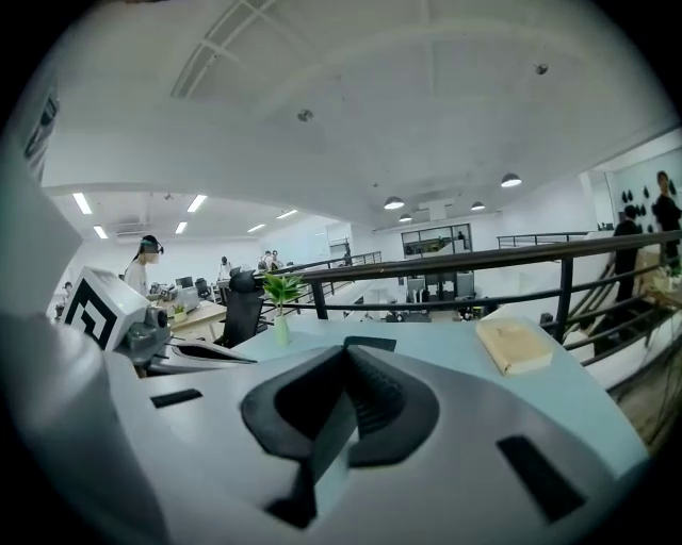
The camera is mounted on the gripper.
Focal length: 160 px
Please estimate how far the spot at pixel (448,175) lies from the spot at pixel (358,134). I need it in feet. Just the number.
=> 11.3
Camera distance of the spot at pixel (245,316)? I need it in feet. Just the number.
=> 3.5
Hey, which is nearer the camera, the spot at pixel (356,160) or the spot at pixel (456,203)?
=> spot at pixel (356,160)
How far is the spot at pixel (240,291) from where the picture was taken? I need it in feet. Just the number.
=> 3.9
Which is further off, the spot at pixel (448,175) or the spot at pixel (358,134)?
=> spot at pixel (448,175)
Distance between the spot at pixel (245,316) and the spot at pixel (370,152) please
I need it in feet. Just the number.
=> 13.0
